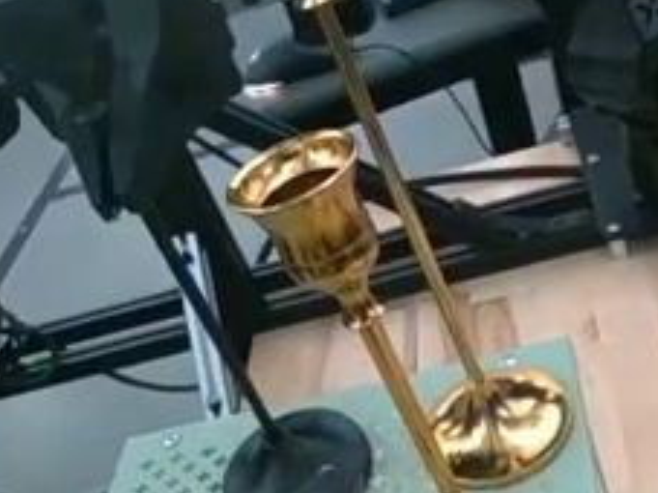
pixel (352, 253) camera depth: 222 millimeters.
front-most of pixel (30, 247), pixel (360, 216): Pixel (360, 216).
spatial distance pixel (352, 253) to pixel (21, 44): 167 millimeters.
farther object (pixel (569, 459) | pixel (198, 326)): Pixel (198, 326).
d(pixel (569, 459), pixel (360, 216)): 191 millimeters.
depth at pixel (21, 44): 333 millimeters.
